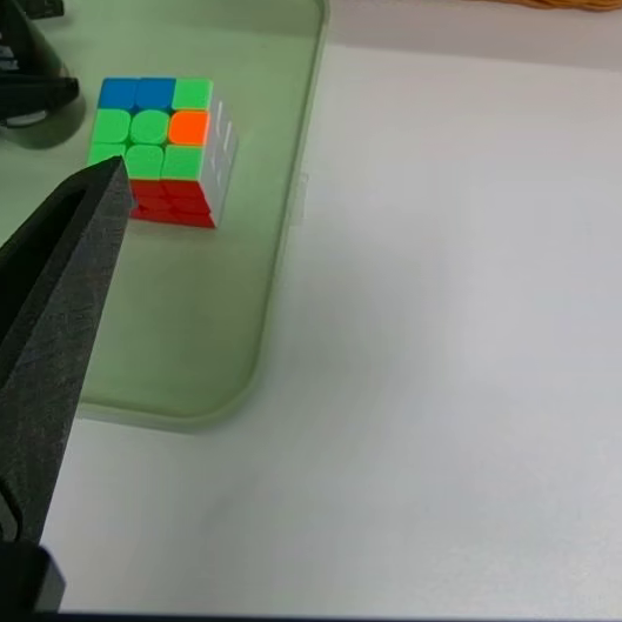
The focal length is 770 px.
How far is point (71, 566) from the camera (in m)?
0.341
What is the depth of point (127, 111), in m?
0.368
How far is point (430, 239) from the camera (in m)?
0.398
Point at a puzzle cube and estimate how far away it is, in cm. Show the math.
Position in the image: (160, 113)
Opposite edges: (154, 221), (170, 77)
Apparent size = √((170 − 154)² + (221 − 77)²) = 145 px
Actual size ≈ 7.4 cm
Distance = focal length × actual size / apparent size = 770 × 7.4 / 145 = 39.3 cm
